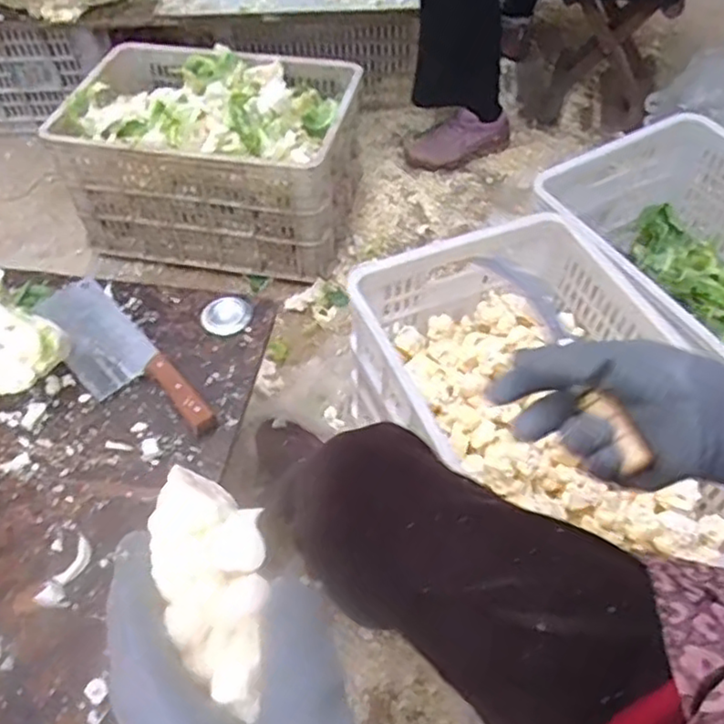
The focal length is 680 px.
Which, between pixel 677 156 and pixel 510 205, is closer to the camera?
pixel 677 156

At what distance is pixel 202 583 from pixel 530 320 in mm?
879

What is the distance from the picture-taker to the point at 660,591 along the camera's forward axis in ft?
1.512

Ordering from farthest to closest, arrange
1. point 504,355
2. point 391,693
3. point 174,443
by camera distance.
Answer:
point 504,355, point 391,693, point 174,443

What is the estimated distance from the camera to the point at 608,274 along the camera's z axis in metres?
0.946

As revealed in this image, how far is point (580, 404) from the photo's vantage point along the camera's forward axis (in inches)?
17.03

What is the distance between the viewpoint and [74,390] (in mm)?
826

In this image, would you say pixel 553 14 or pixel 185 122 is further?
pixel 553 14

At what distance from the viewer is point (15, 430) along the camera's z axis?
0.793m

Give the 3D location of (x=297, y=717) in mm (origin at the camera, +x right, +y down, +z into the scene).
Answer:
(-22, 124, 237)

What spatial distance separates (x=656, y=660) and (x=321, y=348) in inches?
35.40

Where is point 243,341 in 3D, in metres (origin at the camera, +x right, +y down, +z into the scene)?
(-0.151, -0.026, 0.873)

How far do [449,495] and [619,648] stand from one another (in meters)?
0.147

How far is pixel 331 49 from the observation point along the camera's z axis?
66.14 inches

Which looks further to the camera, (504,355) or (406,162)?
(406,162)

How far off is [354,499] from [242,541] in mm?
224

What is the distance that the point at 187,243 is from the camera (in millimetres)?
1356

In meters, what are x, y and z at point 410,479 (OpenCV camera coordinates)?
(0.036, 0.086, 0.498)

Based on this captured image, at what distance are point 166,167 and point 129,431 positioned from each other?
1.997 ft

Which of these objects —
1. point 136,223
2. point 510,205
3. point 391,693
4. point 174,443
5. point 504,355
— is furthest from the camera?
point 510,205

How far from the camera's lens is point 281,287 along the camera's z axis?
1366mm

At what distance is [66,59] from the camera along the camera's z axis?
1.598 meters

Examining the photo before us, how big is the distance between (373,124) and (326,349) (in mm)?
731
